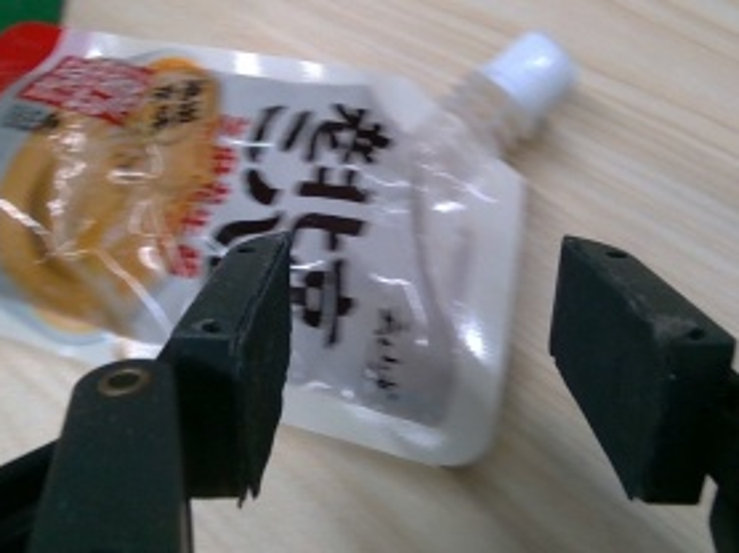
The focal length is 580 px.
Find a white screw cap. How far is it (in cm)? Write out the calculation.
Pixel: (530, 67)
Edges: (508, 47), (554, 105)
Span in the image = sqrt((554 - 508)**2 + (105 - 47)**2) = 74 px
True span ~ 1.8 cm
Depth = focal length * true span / span in the image = 580 * 1.8 / 74 = 14.1 cm
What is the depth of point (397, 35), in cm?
16.8
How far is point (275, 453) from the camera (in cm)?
12.8
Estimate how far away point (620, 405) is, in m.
0.075
